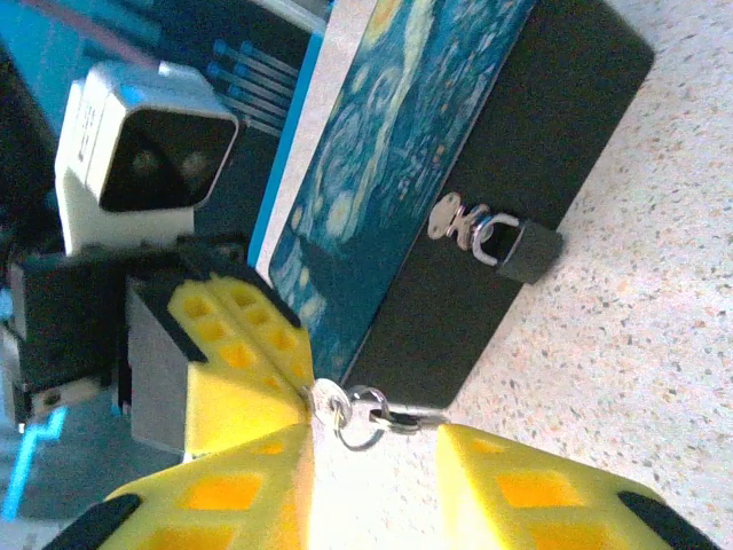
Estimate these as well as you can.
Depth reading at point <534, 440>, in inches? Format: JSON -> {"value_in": 9.1}
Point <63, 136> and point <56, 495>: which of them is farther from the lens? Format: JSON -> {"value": "point <56, 495>"}
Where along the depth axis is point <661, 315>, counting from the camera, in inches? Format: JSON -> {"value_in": 7.6}
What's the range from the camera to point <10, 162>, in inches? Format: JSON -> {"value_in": 7.2}
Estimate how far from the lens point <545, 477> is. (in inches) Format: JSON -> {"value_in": 2.8}
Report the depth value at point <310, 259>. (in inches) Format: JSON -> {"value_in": 12.3}
